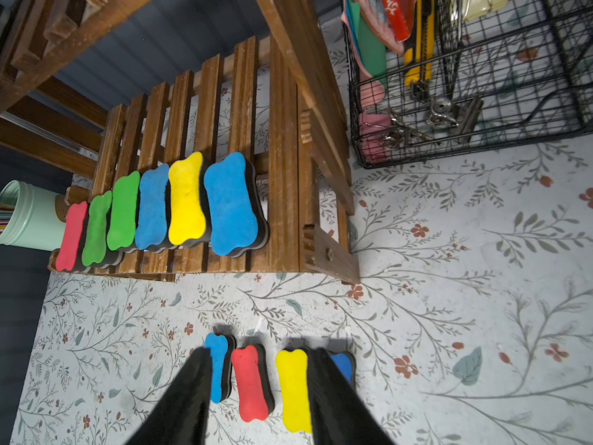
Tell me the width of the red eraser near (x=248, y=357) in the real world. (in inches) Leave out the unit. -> 1.5
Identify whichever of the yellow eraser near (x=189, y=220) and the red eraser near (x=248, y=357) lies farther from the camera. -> red eraser
